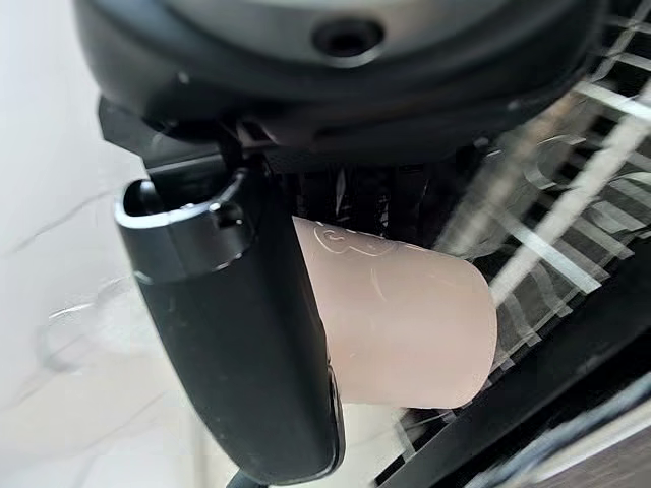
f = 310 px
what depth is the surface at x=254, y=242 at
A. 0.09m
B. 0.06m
B

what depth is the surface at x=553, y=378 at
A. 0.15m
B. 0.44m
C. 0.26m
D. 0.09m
A

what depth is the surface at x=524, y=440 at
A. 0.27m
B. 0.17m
B

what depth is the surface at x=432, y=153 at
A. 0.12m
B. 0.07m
B

